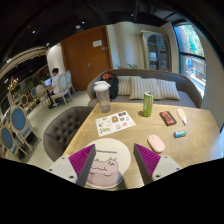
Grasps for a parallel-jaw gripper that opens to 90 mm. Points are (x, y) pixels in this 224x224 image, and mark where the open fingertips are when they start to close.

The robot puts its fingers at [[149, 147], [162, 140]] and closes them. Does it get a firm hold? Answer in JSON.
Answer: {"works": true}

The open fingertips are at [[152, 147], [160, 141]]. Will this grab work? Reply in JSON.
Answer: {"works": false, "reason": "too_narrow"}

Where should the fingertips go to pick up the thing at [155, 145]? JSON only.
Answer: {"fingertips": [[149, 148], [162, 140]]}

